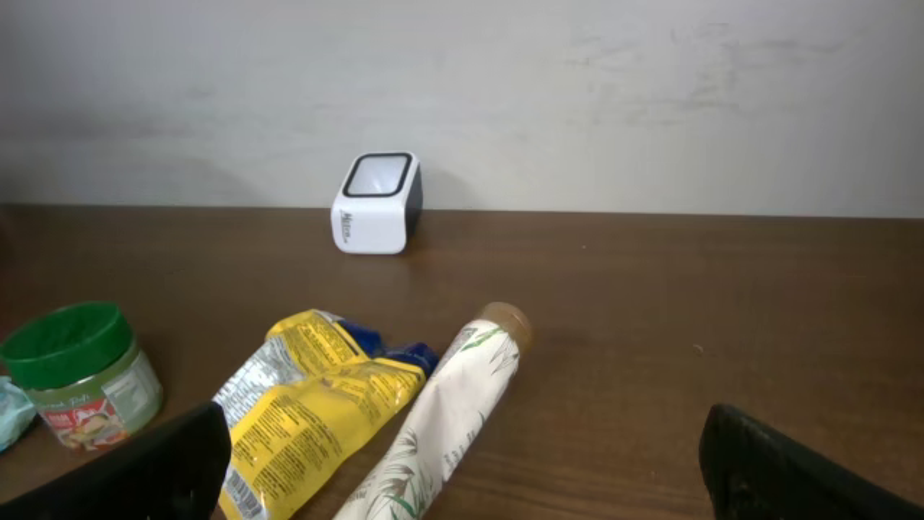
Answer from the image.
1. Working up from the photo's lower edge, would the green lid be met later than the white tube?
(1) no (2) yes
2
2. Which side edge of the image is the yellow packet @ column 315, row 416 not nearer to than the green lid, left or right?
(1) right (2) left
2
3. Hauling the white tube over to the green lid, which side of the white tube is the trailing side, right or left?
(1) right (2) left
1
4. A scanner reads this picture one horizontal line at a time, beginning with the bottom line. Which of the white tube or the green lid does it reach first?
(1) the white tube (2) the green lid
1
